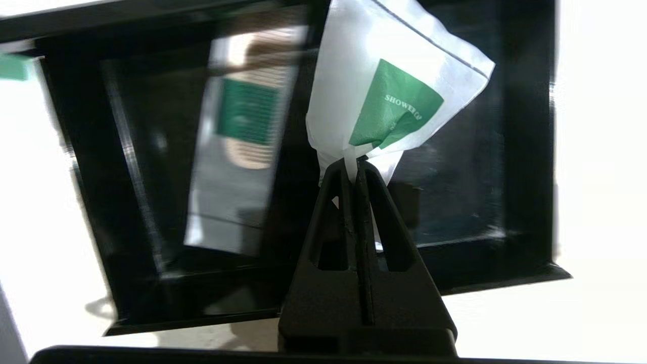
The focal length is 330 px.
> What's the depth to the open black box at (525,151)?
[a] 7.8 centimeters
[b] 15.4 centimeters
[b]
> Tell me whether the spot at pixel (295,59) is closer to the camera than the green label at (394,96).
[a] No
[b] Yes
[a]
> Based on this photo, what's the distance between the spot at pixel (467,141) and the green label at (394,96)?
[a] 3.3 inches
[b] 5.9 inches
[a]
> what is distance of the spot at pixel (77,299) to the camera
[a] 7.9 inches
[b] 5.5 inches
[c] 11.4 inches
[a]
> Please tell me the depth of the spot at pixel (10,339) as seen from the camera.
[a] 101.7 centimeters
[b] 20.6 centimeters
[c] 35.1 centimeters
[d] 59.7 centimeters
[b]
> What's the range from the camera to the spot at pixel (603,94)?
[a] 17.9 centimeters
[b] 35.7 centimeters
[a]
